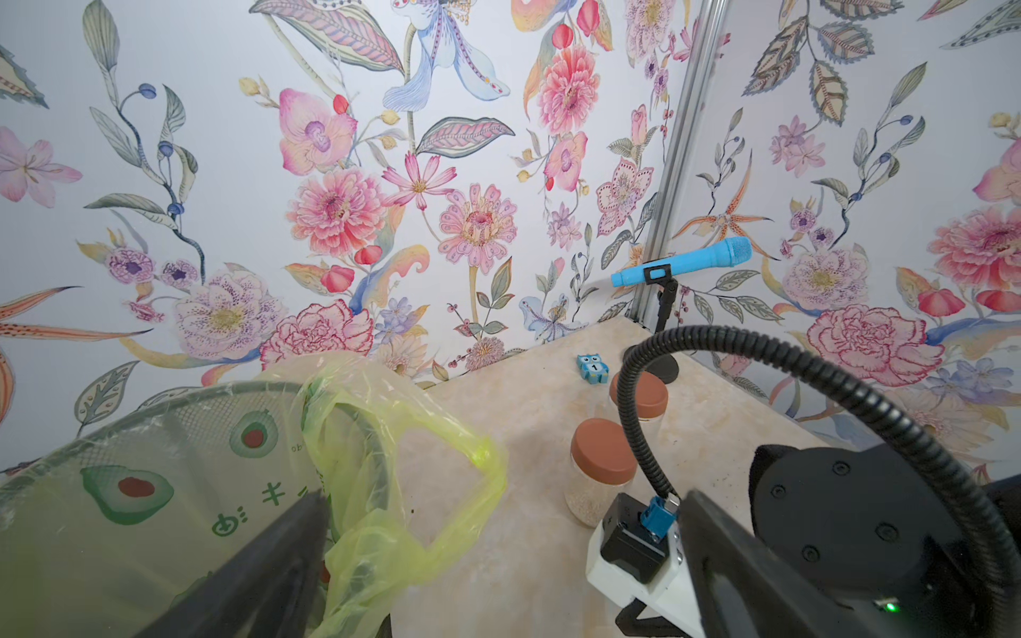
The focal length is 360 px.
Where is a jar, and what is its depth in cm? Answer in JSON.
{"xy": [604, 463], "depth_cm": 42.6}
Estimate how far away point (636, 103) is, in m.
0.686
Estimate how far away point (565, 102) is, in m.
0.598
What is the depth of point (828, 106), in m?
0.578
